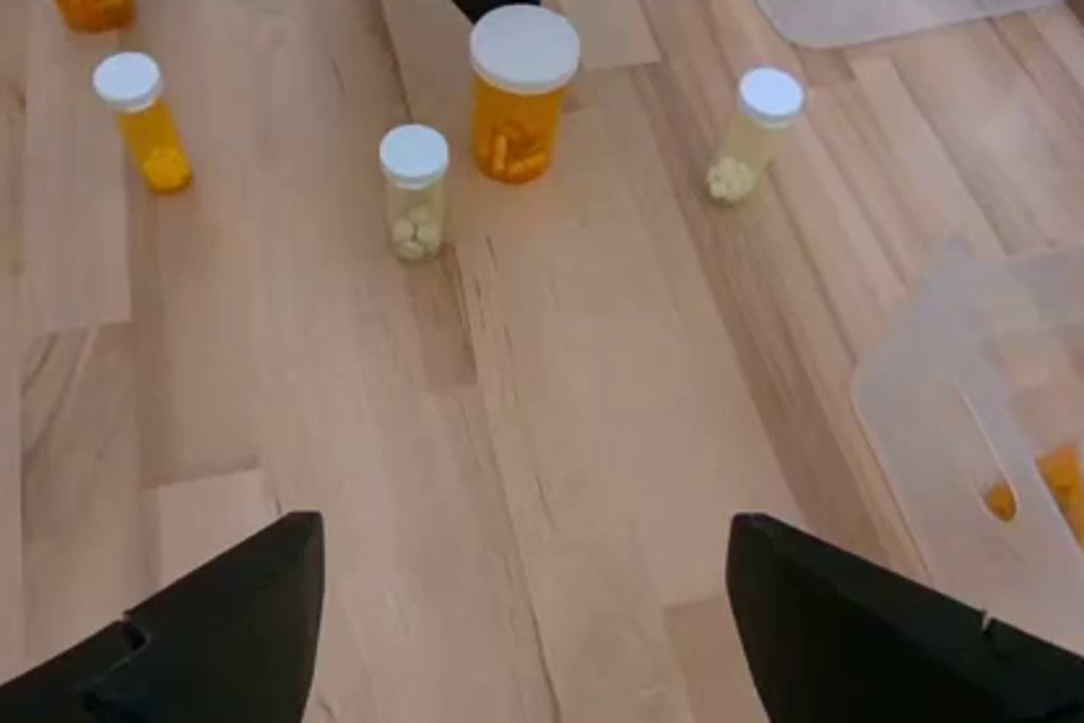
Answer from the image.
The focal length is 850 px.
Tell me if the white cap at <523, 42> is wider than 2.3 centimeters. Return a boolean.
True
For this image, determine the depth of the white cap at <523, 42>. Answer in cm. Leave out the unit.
35.0
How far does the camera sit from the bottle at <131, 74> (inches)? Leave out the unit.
13.3
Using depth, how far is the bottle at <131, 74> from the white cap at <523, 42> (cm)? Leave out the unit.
16.0
